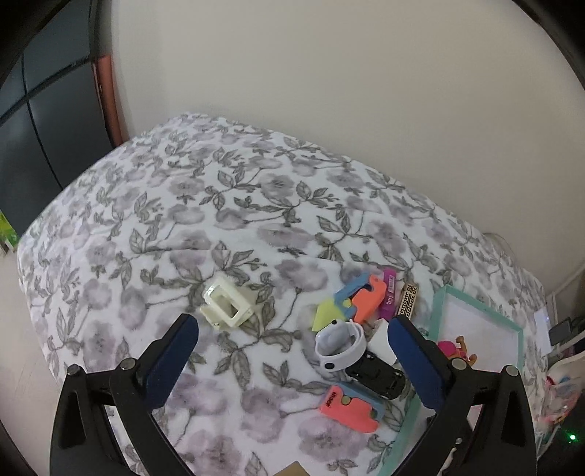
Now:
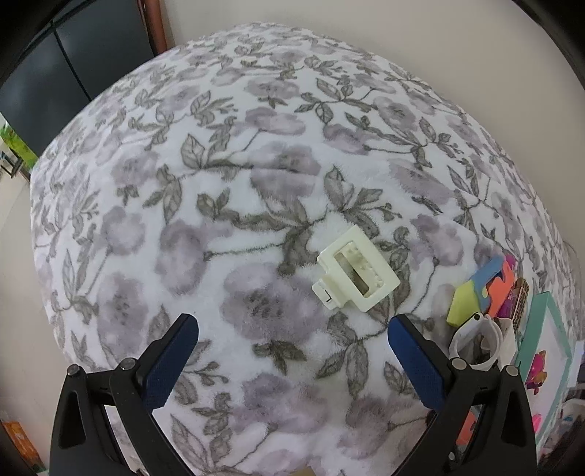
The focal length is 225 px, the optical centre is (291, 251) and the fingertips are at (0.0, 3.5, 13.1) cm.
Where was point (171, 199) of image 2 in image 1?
[125, 273]
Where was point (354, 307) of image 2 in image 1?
[231, 328]
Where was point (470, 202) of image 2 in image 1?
[334, 238]
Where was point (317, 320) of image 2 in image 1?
[210, 337]
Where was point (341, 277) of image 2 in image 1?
[218, 310]
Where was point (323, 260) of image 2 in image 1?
[206, 300]
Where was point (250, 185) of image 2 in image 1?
[169, 261]
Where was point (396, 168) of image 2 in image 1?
[262, 232]
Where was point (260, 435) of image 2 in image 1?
[185, 418]
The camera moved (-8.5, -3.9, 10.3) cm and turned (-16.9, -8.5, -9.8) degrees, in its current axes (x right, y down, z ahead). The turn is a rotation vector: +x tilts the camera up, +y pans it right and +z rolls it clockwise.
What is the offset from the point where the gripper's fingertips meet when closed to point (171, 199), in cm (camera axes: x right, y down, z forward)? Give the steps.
Match in image 1: (125, 273)
Lens distortion: too large to triangulate
Depth by eye ≈ 18.4 cm
Right of the camera ≈ -11.1 cm
Down from the camera ≈ -4.8 cm
From the fingertips = (right, down, depth) − fingertips = (-11.1, -4.8, 18.4) − (0.0, 3.5, 13.1) = (-11.1, -8.3, 5.3) cm
Would closing now pinch that exact spot? no
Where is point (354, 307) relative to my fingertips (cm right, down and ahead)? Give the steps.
Match in image 1: (231, 328)
Lens distortion: too large to triangulate
Depth by eye ≈ 16.3 cm
Right of the camera ≈ 4.8 cm
Down from the camera ≈ 4.3 cm
From the fingertips = (right, down, depth) − fingertips = (4.8, 4.3, 16.3) − (0.0, 3.5, 13.1) = (4.8, 0.8, 3.2) cm
Would closing now pinch that exact spot? no
